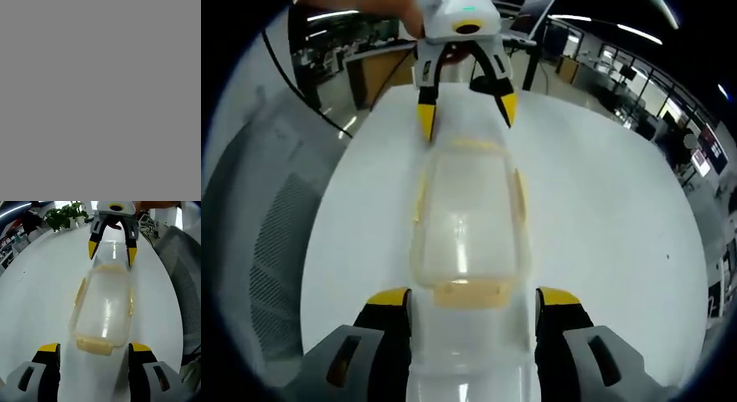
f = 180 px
Of point <588, 135> and point <444, 146>, which lies nearer to the camera?
A) point <444, 146>
B) point <588, 135>
A) point <444, 146>

Depth reading at point <600, 103>?
A) 198.6 centimetres
B) 282.7 centimetres
B) 282.7 centimetres

Distance from camera to point <567, 235> minus distance to point <498, 352>: what is it?
A) 10.4 centimetres
B) 15.7 centimetres
C) 6.9 centimetres
C) 6.9 centimetres

Estimate how far from the lens point <501, 175> is.
A) 14.5 centimetres
B) 22.1 centimetres
B) 22.1 centimetres

Where along the depth axis is point <559, 75>, counting from the camera?
A) 301.5 centimetres
B) 212.0 centimetres
C) 429.0 centimetres
A) 301.5 centimetres

